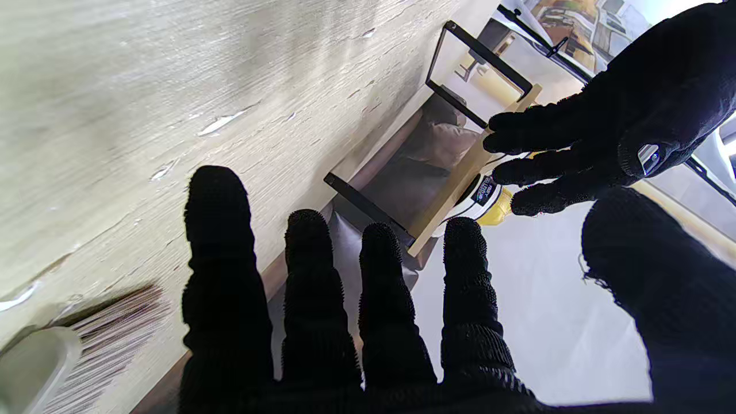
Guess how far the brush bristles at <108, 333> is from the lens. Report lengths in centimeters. Approximately 16.9 cm
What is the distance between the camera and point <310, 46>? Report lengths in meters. Approximately 0.188 m
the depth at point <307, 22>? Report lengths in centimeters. Approximately 16.9 cm
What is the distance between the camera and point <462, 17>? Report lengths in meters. Approximately 0.528 m
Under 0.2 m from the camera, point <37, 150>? Yep
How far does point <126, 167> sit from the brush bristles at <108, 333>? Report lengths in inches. Approximately 4.1 in
